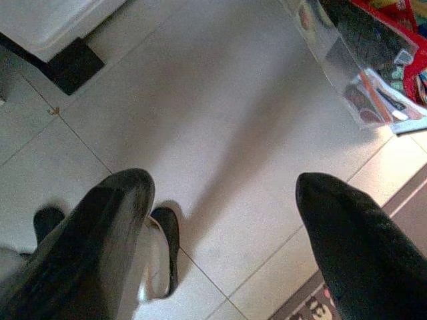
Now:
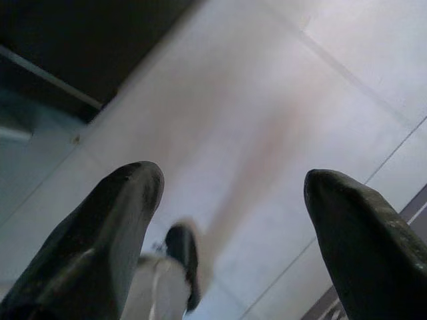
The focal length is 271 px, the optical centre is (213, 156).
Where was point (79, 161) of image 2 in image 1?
[58, 134]
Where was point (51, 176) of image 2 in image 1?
[24, 147]
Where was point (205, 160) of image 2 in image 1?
[194, 142]
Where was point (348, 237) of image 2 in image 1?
on the gripper
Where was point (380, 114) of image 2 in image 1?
hidden
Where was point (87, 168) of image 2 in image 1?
[65, 142]
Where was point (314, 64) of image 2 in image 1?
hidden
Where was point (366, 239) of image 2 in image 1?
on the gripper
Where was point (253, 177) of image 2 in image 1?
[242, 163]
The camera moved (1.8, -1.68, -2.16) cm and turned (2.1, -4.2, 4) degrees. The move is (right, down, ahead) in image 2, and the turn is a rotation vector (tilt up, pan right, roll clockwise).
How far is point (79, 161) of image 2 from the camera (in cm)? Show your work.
Match in image 1: (58, 134)
Lens distortion: small
Without the rotation = (58, 134) rotated by (-2.1, 4.2, -4) degrees = (83, 154)
Disparity in y = 154 - 161 = -7 px, too small to triangulate
Depth by eye: about 66.7 cm
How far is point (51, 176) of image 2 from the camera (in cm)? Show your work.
Match in image 1: (24, 147)
Lens distortion: small
Without the rotation = (24, 147) rotated by (-2.1, 4.2, -4) degrees = (52, 169)
Disparity in y = 169 - 176 = -7 px, too small to triangulate
Depth by eye: about 67.3 cm
